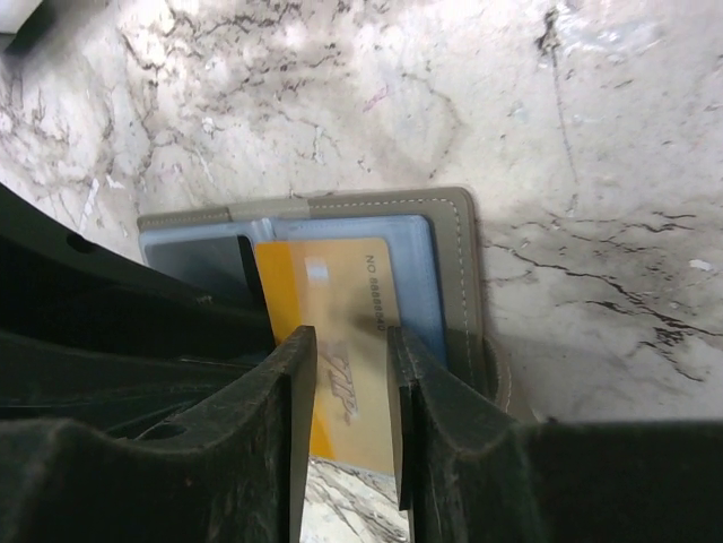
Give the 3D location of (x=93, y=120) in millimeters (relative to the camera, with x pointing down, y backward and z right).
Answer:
(-77, -252, -136)

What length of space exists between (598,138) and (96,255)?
0.151m

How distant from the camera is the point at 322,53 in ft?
0.478

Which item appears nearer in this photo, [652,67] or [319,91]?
[652,67]

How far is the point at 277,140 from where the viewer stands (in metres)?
0.170

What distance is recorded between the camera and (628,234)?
0.107 metres

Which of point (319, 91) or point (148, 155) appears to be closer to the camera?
point (319, 91)

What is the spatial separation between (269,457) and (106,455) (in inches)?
1.78

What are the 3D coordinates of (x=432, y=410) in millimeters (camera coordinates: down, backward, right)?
(24, -83, 12)

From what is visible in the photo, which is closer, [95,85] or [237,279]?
[237,279]

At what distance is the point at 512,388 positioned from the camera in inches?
5.48

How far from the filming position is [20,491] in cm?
3.2

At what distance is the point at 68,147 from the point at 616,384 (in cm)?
29.7

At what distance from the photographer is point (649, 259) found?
0.348 ft

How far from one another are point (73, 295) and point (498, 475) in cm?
15.5

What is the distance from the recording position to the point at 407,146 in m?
0.137

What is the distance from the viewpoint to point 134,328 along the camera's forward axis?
6.61 inches

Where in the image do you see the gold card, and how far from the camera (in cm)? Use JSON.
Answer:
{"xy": [345, 284], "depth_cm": 16.3}
